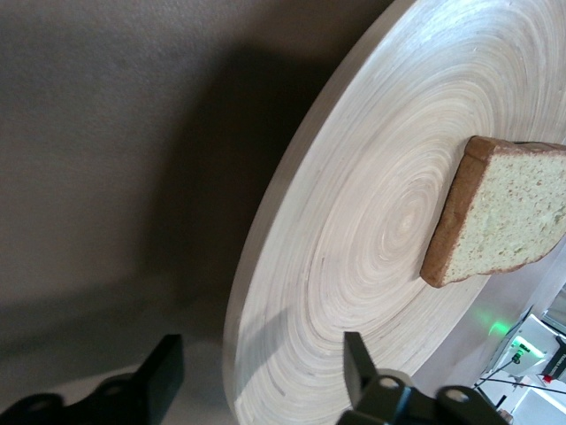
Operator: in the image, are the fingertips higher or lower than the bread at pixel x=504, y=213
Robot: lower
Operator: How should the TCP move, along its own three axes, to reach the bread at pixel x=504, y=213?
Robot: right by 0.173 m, up by 0.056 m, forward by 0.095 m
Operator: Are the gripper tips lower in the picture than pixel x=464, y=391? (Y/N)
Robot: N
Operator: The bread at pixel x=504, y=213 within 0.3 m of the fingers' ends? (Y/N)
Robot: Y
